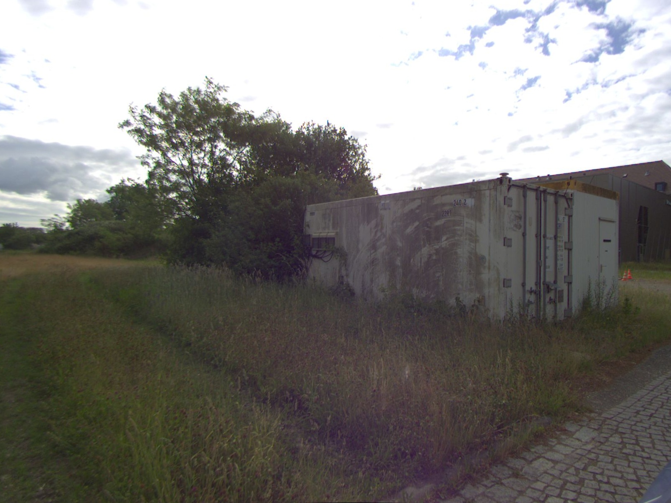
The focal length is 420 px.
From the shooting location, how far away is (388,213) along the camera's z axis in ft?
28.4

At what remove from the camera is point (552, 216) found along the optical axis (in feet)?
24.4

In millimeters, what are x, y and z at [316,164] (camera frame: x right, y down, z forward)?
(-723, -3255, 16261)

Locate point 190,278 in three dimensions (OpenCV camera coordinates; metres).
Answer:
(-3.41, 0.62, 10.03)

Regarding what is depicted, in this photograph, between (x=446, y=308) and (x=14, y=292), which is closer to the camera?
(x=446, y=308)

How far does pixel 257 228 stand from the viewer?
38.6 ft

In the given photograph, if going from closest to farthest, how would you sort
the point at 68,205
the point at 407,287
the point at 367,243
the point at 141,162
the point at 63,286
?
the point at 407,287, the point at 367,243, the point at 63,286, the point at 141,162, the point at 68,205

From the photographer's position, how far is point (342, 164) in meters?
17.3

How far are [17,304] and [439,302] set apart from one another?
8.47 meters

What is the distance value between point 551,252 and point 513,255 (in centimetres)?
130

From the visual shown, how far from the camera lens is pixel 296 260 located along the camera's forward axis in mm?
10983

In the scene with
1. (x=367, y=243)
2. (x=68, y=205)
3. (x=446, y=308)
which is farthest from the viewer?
(x=68, y=205)

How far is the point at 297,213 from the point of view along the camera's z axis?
1230 cm

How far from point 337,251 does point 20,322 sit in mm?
6057

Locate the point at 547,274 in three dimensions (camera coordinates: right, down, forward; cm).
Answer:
(378, 40, 727)

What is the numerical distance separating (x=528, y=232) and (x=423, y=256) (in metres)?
1.93

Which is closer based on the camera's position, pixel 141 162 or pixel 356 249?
pixel 356 249

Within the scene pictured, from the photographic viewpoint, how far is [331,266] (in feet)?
33.8

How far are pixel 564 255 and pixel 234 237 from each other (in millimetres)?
7956

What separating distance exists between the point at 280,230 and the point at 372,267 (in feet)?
13.5

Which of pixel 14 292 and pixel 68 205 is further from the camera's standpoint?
pixel 68 205

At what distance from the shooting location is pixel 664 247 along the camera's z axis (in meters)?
56.3

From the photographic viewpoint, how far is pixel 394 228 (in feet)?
28.0
